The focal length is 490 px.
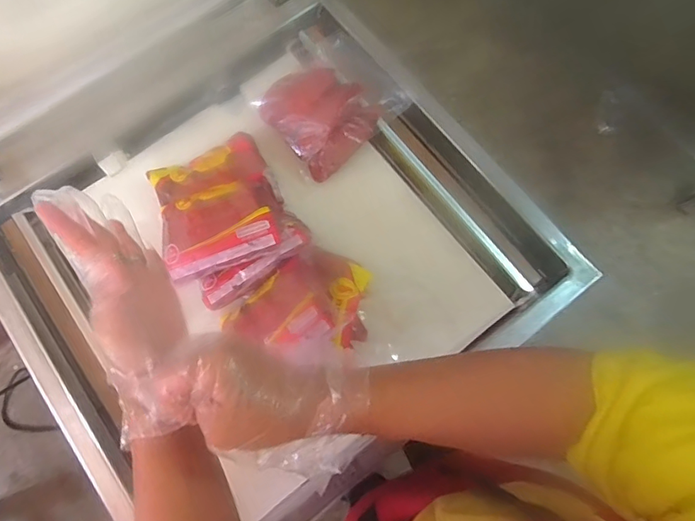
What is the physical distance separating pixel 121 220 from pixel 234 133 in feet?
0.71

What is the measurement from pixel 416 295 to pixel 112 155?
1.359 ft

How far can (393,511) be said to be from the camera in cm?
69.2

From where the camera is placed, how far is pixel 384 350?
52.0cm

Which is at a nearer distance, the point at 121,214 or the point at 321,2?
the point at 121,214

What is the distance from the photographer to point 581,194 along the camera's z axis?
5.285 feet

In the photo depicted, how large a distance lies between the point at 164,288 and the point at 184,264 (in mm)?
102

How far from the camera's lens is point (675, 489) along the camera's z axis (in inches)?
10.54

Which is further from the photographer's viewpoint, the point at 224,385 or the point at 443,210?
the point at 443,210

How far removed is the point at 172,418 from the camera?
30.7cm

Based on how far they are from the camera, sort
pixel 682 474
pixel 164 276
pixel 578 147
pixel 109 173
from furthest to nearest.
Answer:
1. pixel 578 147
2. pixel 109 173
3. pixel 164 276
4. pixel 682 474

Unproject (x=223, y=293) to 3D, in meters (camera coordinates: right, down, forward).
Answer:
(-0.130, 0.035, 0.495)

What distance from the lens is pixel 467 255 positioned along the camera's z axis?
606mm

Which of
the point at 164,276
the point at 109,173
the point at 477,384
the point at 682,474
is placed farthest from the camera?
the point at 109,173

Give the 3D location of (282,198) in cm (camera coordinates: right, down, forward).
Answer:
(-8.0, -7.4, 57.5)

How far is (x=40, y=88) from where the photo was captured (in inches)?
19.69

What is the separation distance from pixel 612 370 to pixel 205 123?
0.50 meters

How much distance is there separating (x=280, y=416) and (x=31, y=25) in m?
0.48

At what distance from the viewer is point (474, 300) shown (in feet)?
1.97

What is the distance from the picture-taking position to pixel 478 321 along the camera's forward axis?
59.4cm

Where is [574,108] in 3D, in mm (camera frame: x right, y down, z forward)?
(691, -476, 1598)

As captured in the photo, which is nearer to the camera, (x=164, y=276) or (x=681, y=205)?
(x=164, y=276)

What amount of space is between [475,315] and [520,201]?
0.461 feet
